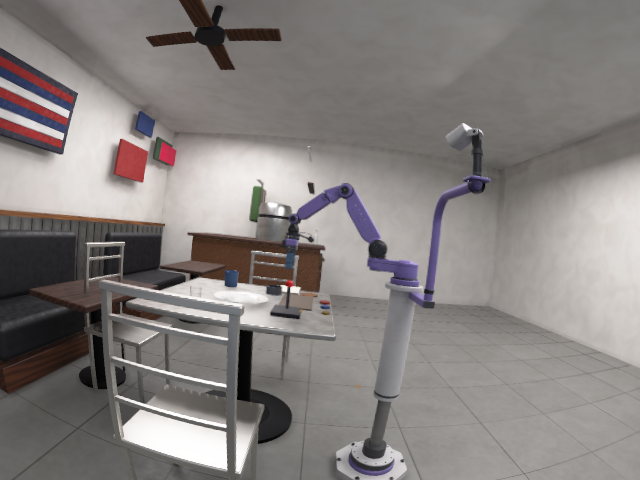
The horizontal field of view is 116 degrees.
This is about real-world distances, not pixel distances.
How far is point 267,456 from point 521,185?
21.383 ft

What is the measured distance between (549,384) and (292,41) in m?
4.310

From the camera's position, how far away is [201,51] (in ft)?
10.120

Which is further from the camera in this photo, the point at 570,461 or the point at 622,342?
the point at 622,342

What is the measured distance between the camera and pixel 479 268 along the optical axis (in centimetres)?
642.6

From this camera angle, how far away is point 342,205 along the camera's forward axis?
252.64 inches

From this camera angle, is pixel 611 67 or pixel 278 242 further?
pixel 278 242

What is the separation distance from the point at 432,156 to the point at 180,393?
657.9cm

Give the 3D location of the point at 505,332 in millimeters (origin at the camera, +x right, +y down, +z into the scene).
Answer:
(2862, 1427, 4145)

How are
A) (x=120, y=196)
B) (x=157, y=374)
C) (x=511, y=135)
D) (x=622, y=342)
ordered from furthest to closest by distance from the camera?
(x=120, y=196), (x=511, y=135), (x=622, y=342), (x=157, y=374)

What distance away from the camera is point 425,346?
343.9 centimetres

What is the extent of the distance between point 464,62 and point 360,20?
1234mm

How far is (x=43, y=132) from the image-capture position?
8.345ft

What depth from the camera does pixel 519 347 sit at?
11.121 feet

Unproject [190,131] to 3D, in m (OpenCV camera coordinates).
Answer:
(-2.880, -2.413, 6.331)

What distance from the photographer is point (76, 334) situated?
6.202ft

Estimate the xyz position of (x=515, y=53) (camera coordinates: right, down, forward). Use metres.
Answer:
(1.946, -1.856, 2.331)

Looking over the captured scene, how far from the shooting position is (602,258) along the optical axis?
321.5 cm

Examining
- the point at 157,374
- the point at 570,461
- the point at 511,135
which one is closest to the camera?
the point at 157,374

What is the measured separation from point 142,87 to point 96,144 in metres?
1.138

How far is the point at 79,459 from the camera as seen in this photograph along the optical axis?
0.905 m

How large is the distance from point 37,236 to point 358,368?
2992 millimetres

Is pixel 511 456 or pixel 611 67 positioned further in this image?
pixel 611 67
